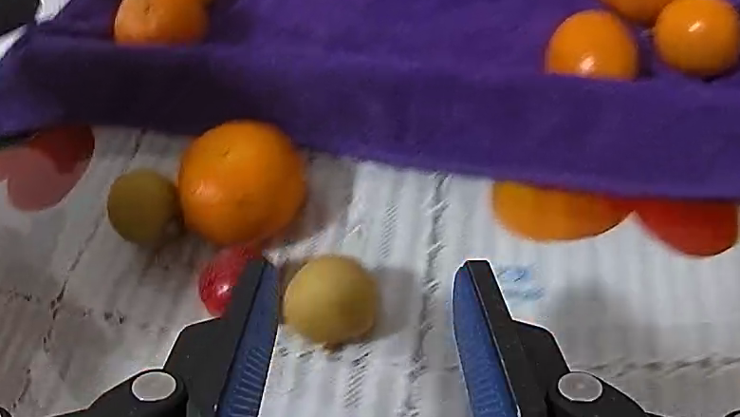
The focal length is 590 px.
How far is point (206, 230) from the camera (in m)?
0.173
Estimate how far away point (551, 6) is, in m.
0.232
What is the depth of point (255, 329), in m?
0.096
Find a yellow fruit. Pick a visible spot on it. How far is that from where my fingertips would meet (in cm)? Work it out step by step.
Where the fingertips would meet: pixel (369, 287), depth ≈ 12.9 cm
Yellow fruit: pixel (334, 296), depth ≈ 14.6 cm
Ahead = object depth - fingertip depth = 14.6 - 12.9 = 1.7 cm
Right of the fingertips ≈ -0.9 cm
Down from the fingertips ≈ 0.7 cm
Total distance = √(ahead² + right² + down²) = √(1.7² + (-0.9)² + 0.7²) = 2.0 cm
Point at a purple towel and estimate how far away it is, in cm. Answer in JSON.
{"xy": [307, 57], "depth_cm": 18.5}
